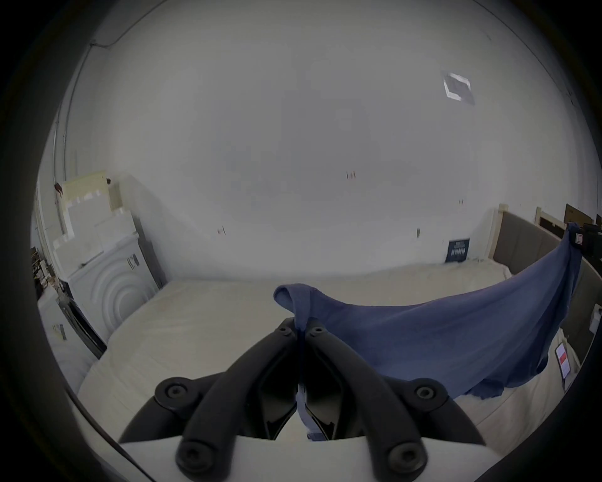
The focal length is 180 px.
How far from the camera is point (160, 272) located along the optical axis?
1.017m

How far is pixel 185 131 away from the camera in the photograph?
65.9cm

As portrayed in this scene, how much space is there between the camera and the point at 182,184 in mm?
774

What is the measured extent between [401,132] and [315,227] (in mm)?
587

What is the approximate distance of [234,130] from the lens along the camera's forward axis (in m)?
0.657

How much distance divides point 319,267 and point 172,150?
3.287 feet

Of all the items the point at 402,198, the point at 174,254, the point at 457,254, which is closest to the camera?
the point at 402,198

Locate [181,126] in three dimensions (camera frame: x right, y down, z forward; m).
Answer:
(-0.616, -0.589, 0.650)

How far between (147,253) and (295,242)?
103.5 centimetres

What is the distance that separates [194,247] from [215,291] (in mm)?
319

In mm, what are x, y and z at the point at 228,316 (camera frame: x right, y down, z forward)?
(-289, 296, 626)

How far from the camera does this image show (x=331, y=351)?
0.233ft

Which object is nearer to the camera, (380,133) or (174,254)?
(380,133)

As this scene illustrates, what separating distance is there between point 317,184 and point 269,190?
211 mm

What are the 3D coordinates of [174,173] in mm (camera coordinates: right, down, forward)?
(-685, -367, 751)

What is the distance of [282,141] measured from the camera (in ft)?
2.195

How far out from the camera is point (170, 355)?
421mm

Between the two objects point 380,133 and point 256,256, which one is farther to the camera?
point 256,256

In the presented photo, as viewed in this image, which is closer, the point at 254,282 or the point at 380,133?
the point at 380,133

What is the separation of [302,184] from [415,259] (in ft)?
2.264

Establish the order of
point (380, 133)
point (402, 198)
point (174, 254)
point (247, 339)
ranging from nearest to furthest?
point (247, 339) → point (380, 133) → point (402, 198) → point (174, 254)

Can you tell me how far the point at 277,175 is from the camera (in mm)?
728

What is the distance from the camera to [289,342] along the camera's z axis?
8.0cm
